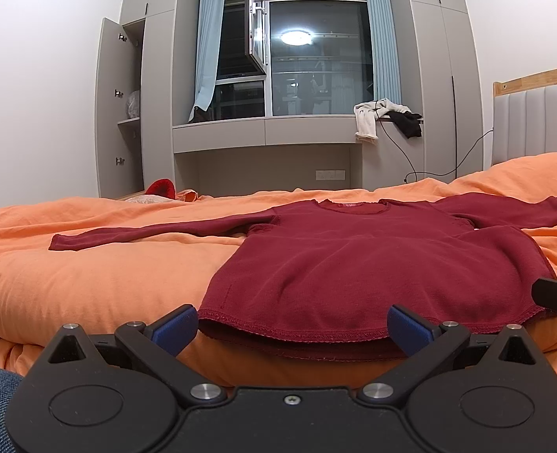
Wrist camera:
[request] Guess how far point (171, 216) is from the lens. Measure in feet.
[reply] That's 2.2 feet.
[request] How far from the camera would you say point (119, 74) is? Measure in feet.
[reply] It's about 6.4 feet away.
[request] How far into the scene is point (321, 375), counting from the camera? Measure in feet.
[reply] Approximately 0.7 feet.
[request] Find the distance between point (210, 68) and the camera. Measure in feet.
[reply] Looks like 7.3 feet.
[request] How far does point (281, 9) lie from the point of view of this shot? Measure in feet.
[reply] Depth: 7.9 feet.
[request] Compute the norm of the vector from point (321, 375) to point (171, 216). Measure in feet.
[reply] Roughly 1.9 feet.
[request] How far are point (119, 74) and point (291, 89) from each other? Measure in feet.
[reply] About 5.3 feet.
